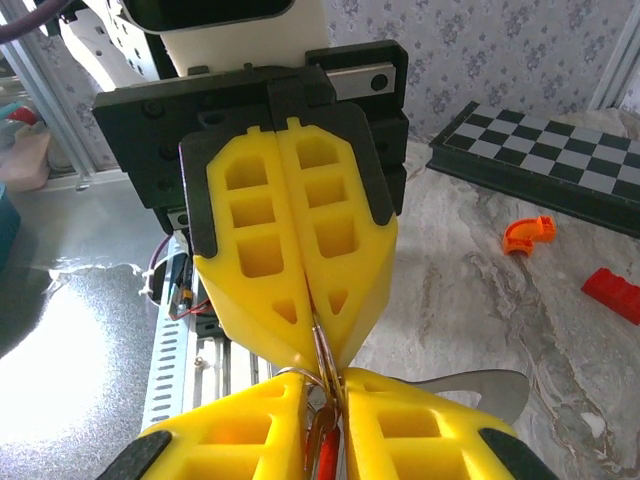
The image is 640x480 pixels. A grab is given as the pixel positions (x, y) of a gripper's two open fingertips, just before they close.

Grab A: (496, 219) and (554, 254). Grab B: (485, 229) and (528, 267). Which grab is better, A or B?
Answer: A

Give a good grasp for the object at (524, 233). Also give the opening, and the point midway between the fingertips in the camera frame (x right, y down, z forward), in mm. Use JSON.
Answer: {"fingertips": [[505, 223], [542, 248]], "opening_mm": 58, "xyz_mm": [270, -6, 520]}

